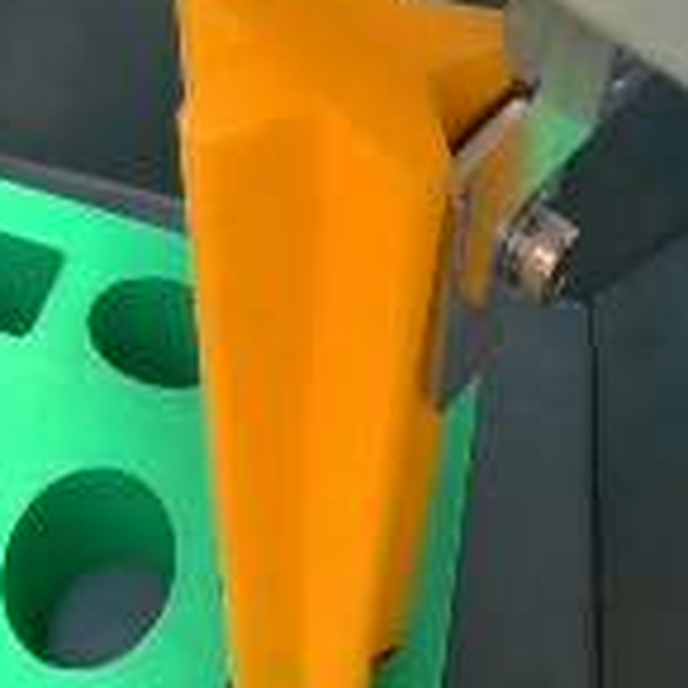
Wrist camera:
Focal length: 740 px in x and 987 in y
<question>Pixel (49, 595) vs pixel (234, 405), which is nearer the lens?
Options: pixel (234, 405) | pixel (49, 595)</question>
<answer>pixel (234, 405)</answer>
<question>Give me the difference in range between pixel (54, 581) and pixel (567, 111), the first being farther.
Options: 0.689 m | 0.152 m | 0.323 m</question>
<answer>0.152 m</answer>
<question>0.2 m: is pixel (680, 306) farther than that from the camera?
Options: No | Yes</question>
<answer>Yes</answer>
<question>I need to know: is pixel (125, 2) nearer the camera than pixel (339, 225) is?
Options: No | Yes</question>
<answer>No</answer>
